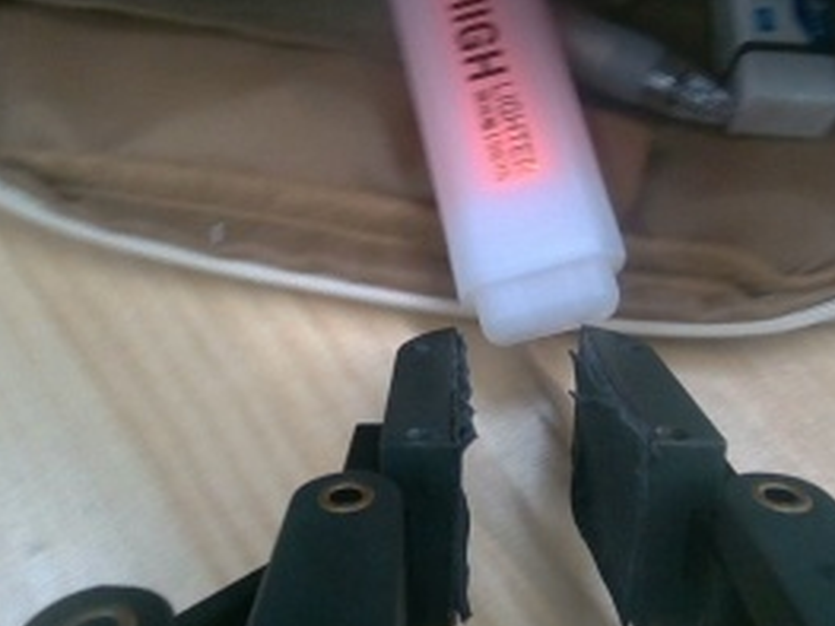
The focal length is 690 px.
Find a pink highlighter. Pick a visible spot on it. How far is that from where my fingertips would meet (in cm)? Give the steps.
Where the fingertips would meet: at (513, 386), depth ≈ 11.2 cm
Pink highlighter: at (503, 141), depth ≈ 11.2 cm
Forward = object depth - fingertip depth = 11.2 - 11.2 = 0.0 cm
Right of the fingertips ≈ -0.2 cm
Down from the fingertips ≈ -4.0 cm
Distance = sqrt(forward^2 + right^2 + down^2) = sqrt(0.0^2 + (-0.2)^2 + (-4.0)^2) = 4.0 cm
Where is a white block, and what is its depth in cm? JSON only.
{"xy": [782, 68], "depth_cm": 12.6}
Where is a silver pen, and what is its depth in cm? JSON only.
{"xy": [630, 61], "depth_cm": 12.5}
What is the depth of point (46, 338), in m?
0.126
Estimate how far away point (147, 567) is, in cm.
11.1
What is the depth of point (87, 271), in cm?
13.1
